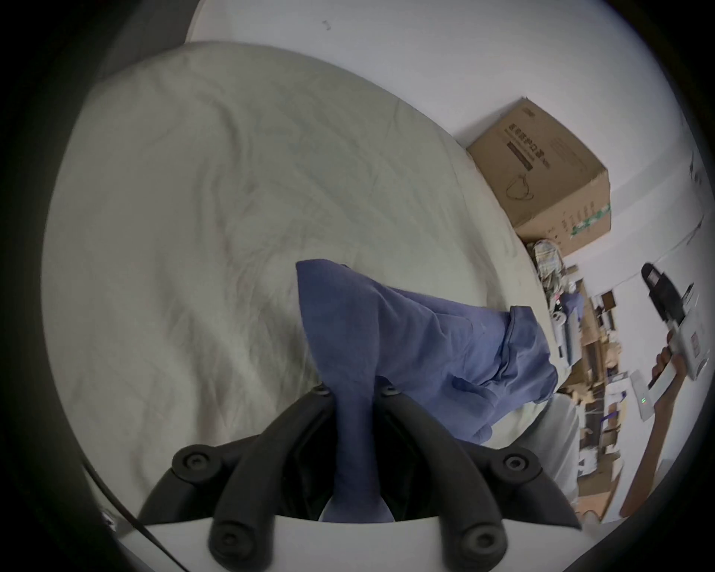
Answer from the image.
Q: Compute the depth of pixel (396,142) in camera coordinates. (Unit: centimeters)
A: 34.2 cm
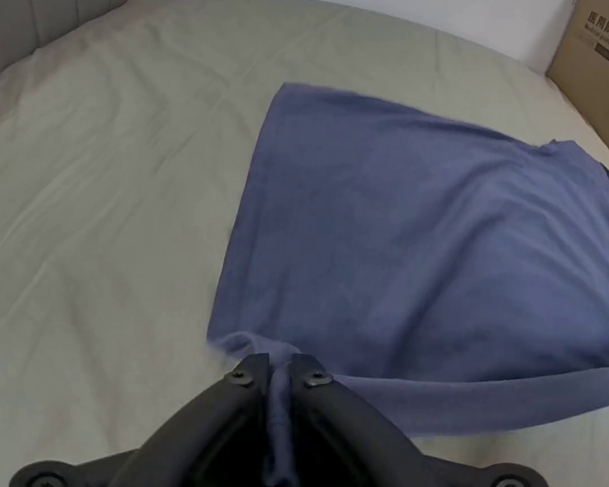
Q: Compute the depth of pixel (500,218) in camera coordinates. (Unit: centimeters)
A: 31.5 cm
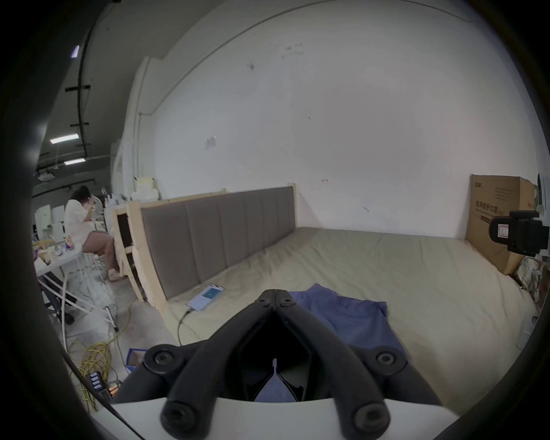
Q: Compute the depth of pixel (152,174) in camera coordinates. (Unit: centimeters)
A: 292.0 cm
